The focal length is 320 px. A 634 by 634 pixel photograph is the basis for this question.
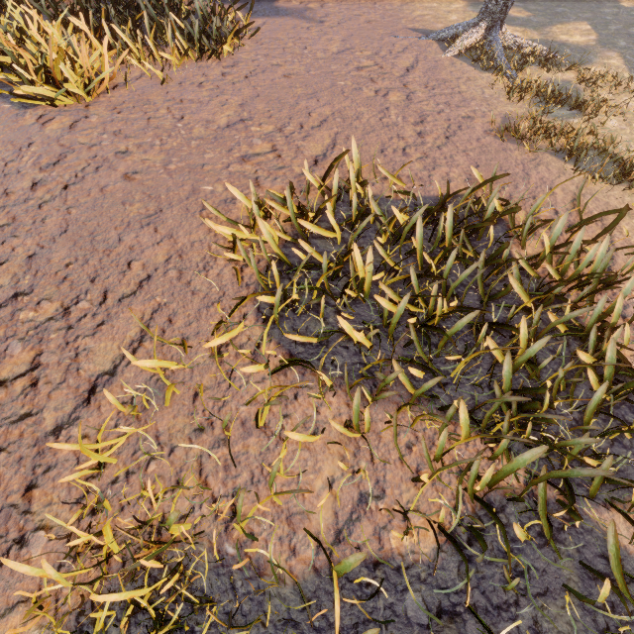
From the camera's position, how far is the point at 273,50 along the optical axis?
880 centimetres

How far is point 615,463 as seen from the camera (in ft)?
10.3

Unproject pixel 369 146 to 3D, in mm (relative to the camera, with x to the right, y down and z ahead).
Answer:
(1051, -3390, 6289)

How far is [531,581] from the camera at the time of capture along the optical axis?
8.94 feet

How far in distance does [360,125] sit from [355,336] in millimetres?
5407

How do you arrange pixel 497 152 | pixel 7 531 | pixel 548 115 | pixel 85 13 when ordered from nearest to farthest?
pixel 7 531
pixel 497 152
pixel 548 115
pixel 85 13

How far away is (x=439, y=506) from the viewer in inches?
118

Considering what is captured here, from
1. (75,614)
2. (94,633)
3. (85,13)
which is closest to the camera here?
(94,633)

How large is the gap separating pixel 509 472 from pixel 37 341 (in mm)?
5256

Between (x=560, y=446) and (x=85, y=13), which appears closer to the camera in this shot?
(x=560, y=446)

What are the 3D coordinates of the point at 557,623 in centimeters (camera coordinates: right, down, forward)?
(196, 250, 258)

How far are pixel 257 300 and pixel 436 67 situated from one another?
347 inches

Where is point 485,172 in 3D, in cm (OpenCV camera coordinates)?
(318, -271, 597)

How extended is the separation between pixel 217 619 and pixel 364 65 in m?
11.0

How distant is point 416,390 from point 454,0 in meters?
15.6

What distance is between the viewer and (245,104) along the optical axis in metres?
6.93

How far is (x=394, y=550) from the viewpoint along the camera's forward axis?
2.79m

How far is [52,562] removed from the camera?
8.76 ft

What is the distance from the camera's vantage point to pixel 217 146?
597cm

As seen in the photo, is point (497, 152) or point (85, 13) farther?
point (85, 13)

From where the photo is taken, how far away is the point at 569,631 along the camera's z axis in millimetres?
2561

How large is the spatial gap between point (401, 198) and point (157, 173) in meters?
4.20

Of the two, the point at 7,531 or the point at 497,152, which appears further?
the point at 497,152
